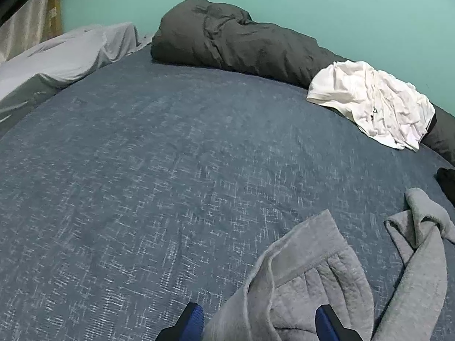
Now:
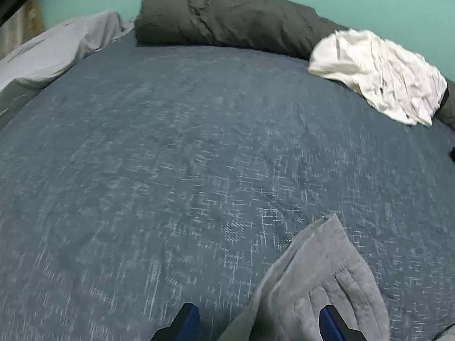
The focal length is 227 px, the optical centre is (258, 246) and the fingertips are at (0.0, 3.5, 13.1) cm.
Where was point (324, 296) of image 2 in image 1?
[317, 277]
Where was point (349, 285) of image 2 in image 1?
[338, 268]
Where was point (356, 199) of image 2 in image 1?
[344, 208]
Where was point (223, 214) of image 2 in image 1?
[232, 210]
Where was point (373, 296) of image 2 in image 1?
[360, 279]
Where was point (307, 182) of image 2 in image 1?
[302, 192]
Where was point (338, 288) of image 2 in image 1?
[329, 271]
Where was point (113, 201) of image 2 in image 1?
[136, 192]
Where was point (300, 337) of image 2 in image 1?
[298, 311]
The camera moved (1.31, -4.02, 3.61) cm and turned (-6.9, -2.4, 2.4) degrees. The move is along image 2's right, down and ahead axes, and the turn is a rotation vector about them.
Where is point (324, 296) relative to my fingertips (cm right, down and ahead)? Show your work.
Match in image 1: (317, 277)
Lens distortion: small
With the camera's turn undone = (317, 277) rotated by (6.9, 2.4, -2.4) degrees = (327, 247)
Parallax in y = 247 - 296 = -49 px
Pixels from centre = 247 - 246 = 1 px
Depth = (focal length * move down - pixels from centre * move ahead) / parallax = (227 * (-4.02) - 1 * 3.61) / (-49) = (-912.54 - 3.61) / (-49) = -916.15 / (-49) = 18.7 cm
Right of the camera: about 5.7 cm
Down from the camera: about 4.3 cm
From the fingertips = (right, down, depth) - fingertips = (5.7, 4.3, 18.7) - (0.0, 3.5, 13.1) = (5.7, 0.8, 5.6) cm
Is that point where the fingertips would close? no
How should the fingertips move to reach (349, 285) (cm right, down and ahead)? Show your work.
Match in image 1: (338, 268)
Lens distortion: small
With the camera's turn undone = (338, 268) rotated by (6.9, 2.4, -2.4) degrees = (349, 237)
Parallax in y = 237 - 285 = -48 px
Pixels from centre = 237 - 246 = -9 px
Depth = (focal length * move down - pixels from centre * move ahead) / parallax = (227 * (-4.02) - (-9) * 3.61) / (-48) = (-912.54 - (-32.49)) / (-48) = -880.05 / (-48) = 18.3 cm
Right of the camera: about 7.8 cm
Down from the camera: about 3.4 cm
From the fingertips = (right, down, depth) - fingertips = (7.8, 3.4, 18.3) - (0.0, 3.5, 13.1) = (7.8, -0.1, 5.2) cm
Is that point where the fingertips would close? no
